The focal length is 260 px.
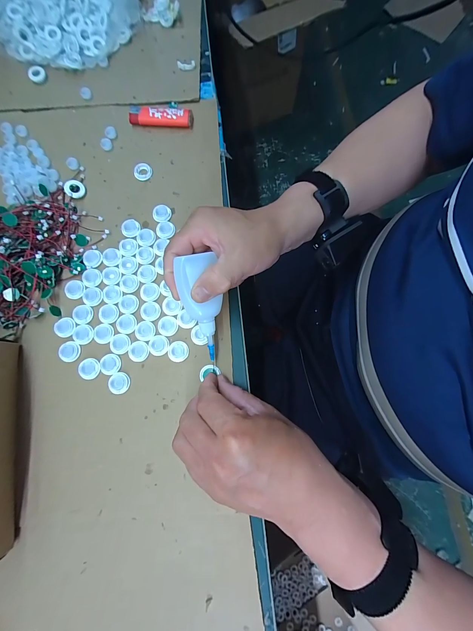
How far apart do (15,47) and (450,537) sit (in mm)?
1590

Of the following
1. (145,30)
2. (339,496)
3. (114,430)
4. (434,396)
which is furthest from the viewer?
(145,30)

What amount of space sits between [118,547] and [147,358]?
181 millimetres

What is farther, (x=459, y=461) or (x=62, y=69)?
(x=62, y=69)

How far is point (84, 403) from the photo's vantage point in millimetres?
282

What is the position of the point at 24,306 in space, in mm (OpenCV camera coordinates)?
(-245, -10, 301)

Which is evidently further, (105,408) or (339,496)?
(105,408)

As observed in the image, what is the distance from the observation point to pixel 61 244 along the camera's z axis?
314 mm

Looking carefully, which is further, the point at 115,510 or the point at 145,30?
the point at 145,30

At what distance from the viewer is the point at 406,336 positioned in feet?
0.853

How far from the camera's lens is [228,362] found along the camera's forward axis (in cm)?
29.4

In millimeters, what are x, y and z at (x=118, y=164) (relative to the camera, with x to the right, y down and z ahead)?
(-157, -200, 345)

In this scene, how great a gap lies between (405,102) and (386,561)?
0.439 meters

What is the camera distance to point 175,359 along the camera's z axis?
11.41 inches

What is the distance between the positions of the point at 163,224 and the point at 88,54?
0.288m

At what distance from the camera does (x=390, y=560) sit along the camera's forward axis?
7.65 inches

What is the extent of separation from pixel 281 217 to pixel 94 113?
31.9cm

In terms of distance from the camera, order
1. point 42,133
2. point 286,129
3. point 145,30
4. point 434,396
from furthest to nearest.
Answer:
point 286,129 > point 145,30 > point 42,133 > point 434,396

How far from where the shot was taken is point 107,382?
287 millimetres

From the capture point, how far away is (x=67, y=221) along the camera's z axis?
31.9 cm

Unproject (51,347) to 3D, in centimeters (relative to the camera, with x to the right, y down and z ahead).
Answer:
(-21.0, 3.6, 29.5)

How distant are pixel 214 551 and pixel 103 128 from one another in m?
0.516

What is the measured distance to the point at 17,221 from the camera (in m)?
0.309
